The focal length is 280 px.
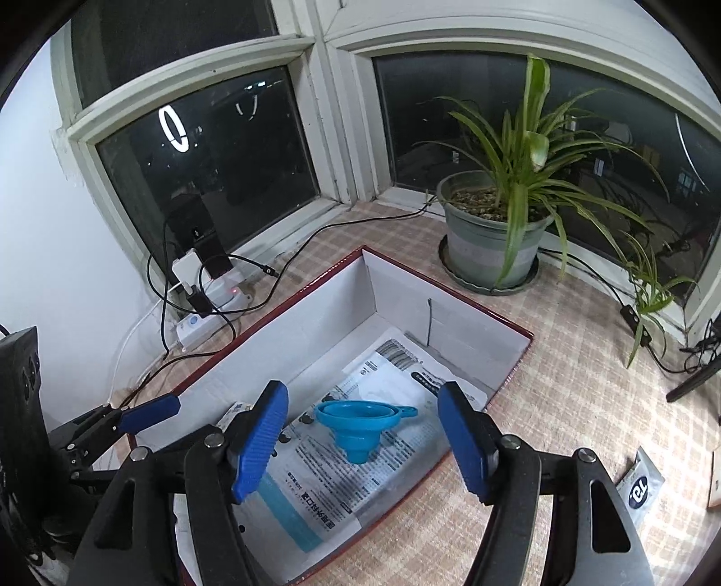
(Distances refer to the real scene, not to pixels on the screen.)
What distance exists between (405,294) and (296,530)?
23.9 cm

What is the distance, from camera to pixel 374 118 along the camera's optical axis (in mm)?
422

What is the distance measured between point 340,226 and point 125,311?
39.4 cm

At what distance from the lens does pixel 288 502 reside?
0.595 feet

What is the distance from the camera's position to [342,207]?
540 millimetres

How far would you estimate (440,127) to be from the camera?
1.238 ft

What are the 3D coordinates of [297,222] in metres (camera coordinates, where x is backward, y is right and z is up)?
(-0.497, -0.121, 0.168)

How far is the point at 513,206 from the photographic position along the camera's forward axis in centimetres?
20.0

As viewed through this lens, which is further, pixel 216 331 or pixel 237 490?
pixel 216 331

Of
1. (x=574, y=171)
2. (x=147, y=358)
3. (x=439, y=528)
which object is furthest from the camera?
(x=147, y=358)

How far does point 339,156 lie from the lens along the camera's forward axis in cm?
46.8

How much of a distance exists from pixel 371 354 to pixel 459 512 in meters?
0.175

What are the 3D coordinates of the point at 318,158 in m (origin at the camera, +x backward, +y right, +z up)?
(-0.477, -0.083, 0.295)

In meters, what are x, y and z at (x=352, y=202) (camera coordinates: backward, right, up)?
(-0.541, -0.020, 0.224)

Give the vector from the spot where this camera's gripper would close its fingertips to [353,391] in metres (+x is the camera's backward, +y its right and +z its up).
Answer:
(-0.116, -0.009, -0.035)

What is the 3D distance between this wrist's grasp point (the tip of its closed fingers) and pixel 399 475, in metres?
0.116

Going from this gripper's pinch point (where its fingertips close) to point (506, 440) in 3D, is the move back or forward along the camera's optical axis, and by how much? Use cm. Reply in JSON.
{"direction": "back", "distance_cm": 5.7}

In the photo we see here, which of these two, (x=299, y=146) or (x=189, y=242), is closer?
(x=189, y=242)

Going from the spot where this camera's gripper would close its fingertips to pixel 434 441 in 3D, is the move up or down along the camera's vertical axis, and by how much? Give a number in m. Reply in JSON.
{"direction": "down", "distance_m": 0.070}

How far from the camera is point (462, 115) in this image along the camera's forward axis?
252 mm

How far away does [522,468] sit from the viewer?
0.195 feet

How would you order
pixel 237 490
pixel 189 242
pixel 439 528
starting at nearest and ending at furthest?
pixel 237 490 → pixel 439 528 → pixel 189 242

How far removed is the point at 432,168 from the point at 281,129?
28.5cm

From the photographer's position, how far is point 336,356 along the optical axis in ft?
1.036

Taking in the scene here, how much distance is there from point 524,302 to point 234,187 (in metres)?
0.481

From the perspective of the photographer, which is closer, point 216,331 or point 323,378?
point 323,378

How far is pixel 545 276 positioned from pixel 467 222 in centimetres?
17.4
